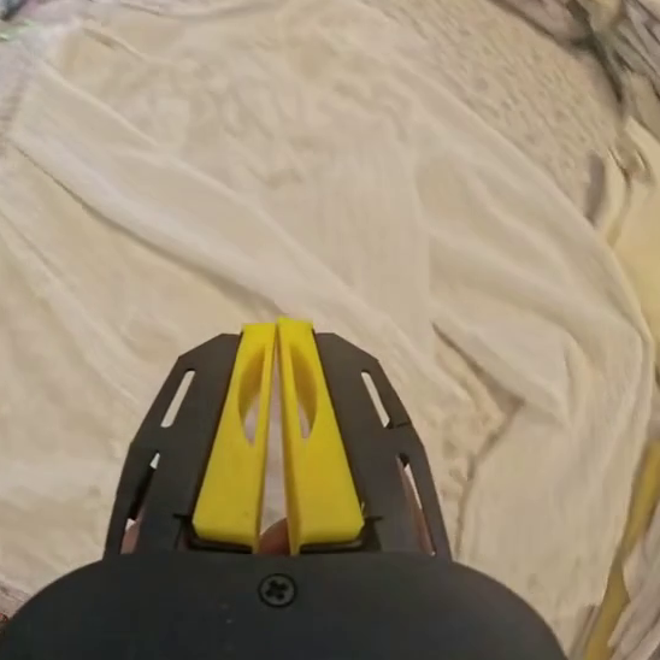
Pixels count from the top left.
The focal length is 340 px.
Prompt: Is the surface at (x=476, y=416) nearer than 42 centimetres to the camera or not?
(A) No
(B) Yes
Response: (B) Yes

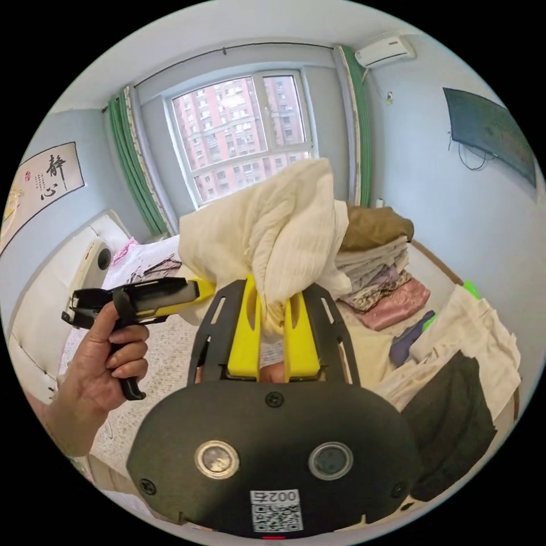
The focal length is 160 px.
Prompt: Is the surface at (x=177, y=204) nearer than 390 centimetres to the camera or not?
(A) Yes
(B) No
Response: (A) Yes

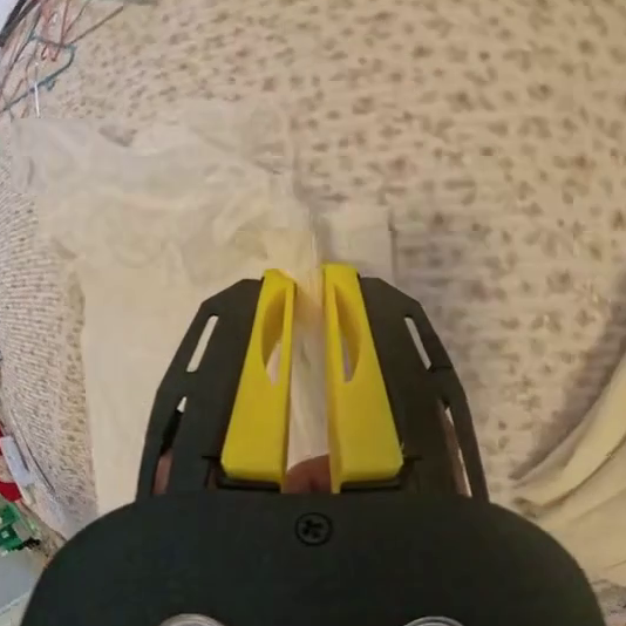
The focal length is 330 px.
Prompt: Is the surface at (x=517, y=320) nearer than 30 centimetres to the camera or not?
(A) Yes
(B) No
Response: (A) Yes

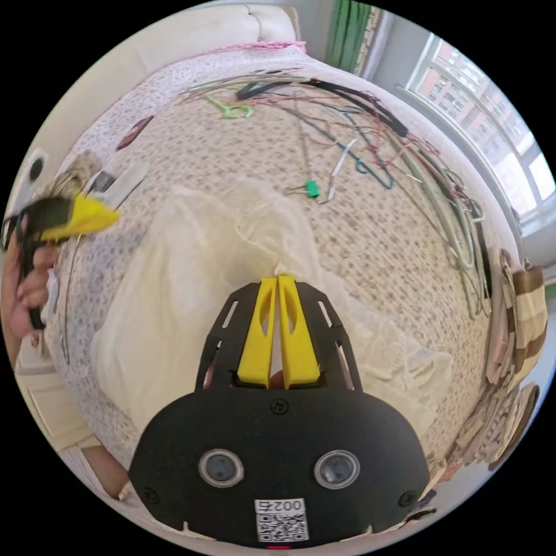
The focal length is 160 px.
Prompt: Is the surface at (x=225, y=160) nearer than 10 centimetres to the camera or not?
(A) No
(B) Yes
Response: (A) No

